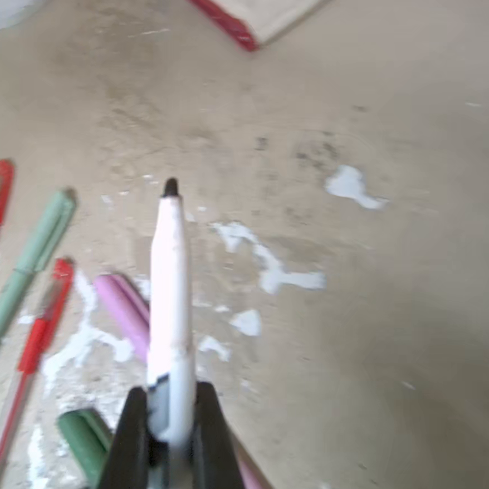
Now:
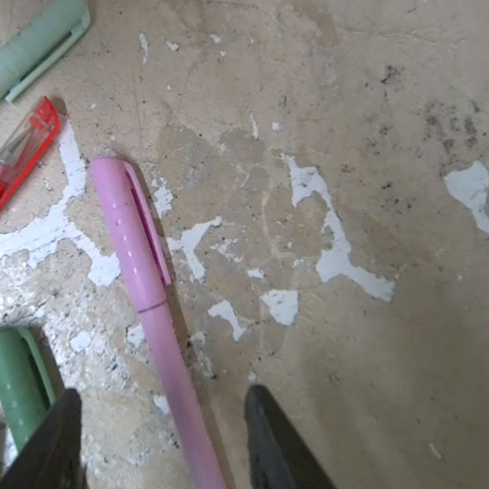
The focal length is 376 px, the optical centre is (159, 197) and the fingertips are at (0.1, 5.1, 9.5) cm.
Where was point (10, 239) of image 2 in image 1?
[61, 355]
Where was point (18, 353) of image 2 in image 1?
[81, 426]
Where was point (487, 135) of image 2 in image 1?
[344, 146]
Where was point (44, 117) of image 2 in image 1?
[60, 270]
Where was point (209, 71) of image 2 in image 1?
[150, 196]
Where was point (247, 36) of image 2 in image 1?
[165, 166]
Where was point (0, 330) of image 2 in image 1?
[66, 414]
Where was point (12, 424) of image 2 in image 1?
[90, 478]
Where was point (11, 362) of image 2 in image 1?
[78, 433]
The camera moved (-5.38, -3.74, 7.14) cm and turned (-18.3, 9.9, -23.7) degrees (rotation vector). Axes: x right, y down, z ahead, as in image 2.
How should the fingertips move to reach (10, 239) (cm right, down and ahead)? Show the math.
Same point in image 1: (61, 355)
Lens distortion: small, but non-square pixels can throw off triangulation
Estimated depth ≈ 15.2 cm
Right of the camera = (x − centre x) × depth / focal length = (10 − 159) × 15.2 / 376 = -6.0 cm
Down from the camera = (y − centre y) × depth / focal length = (239 − 197) × 15.2 / 376 = 1.7 cm
From the fingertips = (right, down, depth) − fingertips = (-6.0, 1.7, 15.2) − (0.1, 5.1, 9.5) = (-6.1, -3.4, 5.7) cm
Between the fingers? no
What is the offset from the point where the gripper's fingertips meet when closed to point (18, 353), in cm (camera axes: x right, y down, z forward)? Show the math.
Same point in image 1: (81, 426)
Lens distortion: small, but non-square pixels can throw off triangulation
Estimated depth ≈ 13.6 cm
Right of the camera ≈ -5.1 cm
Down from the camera ≈ 5.3 cm
From the fingertips = (right, down, depth) − fingertips = (-5.1, 5.3, 13.6) − (0.1, 5.1, 9.5) = (-5.2, 0.2, 4.1) cm
Between the fingers? no
